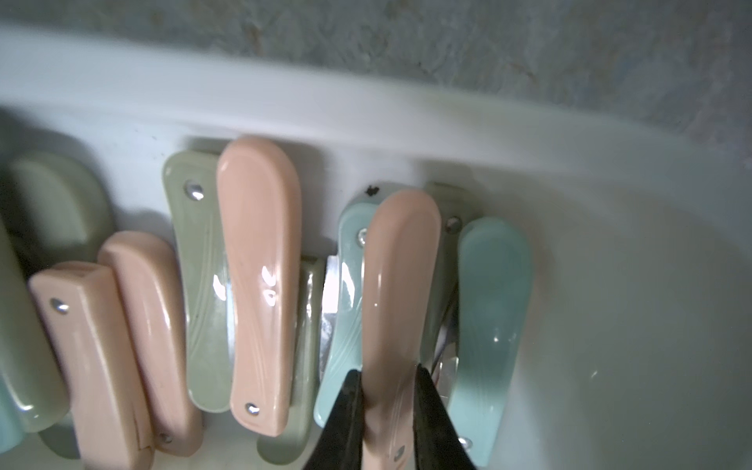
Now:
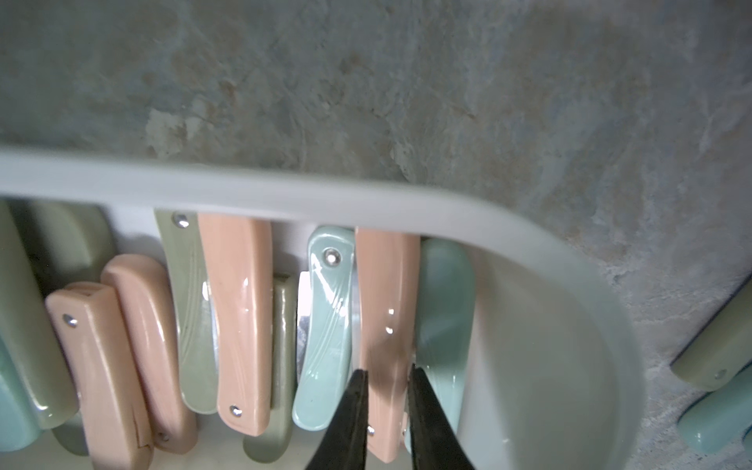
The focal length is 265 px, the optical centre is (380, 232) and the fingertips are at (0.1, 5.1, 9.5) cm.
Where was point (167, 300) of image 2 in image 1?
[174, 284]
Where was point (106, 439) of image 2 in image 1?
[101, 441]
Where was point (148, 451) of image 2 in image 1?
[149, 454]
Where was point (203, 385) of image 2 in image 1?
[213, 381]
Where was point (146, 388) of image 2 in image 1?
[147, 384]
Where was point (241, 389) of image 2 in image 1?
[259, 385]
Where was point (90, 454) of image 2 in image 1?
[82, 457]
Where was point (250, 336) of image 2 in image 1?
[273, 324]
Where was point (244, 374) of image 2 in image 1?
[264, 367]
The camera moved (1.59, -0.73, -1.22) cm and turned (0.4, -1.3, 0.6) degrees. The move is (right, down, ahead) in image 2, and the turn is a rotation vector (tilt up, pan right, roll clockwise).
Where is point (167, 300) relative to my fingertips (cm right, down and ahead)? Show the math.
Match in image 1: (174, 284)
Lens distortion: small
Without the rotation = (174, 284) rotated by (-0.4, 1.3, -0.6) degrees = (184, 287)
Parallax in x = 184 - 167 = 17 px
Pixels from centre = 184 - 380 = -196 px
Depth = (focal length · move right - pixels from centre · move ahead) / parallax = (265 · 1.59 - (-196) · (-1.22)) / 17 = (421.35 - 239.12) / 17 = 182.23 / 17 = 10.7 cm
Right of the camera ≈ -8.7 cm
Down from the camera ≈ 2.6 cm
From the fingertips = (right, down, depth) - fingertips = (-8.7, 2.6, 10.7) - (0.1, 5.1, 9.5) = (-8.8, -2.5, 1.2) cm
Is that point where the fingertips would close? no
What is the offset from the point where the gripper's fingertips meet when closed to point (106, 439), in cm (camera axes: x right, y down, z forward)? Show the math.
Match in image 1: (101, 441)
Lens distortion: small
Without the rotation = (101, 441) rotated by (-0.4, 1.3, -0.6) degrees = (114, 442)
Parallax in x = 114 - 106 = 8 px, too small to triangulate
Depth by eye ≈ 10.9 cm
Right of the camera ≈ -11.4 cm
Down from the camera ≈ 8.0 cm
From the fingertips = (right, down, depth) - fingertips = (-11.4, 8.0, 10.9) - (0.1, 5.1, 9.5) = (-11.5, 2.9, 1.4) cm
Is that point where the fingertips would close? no
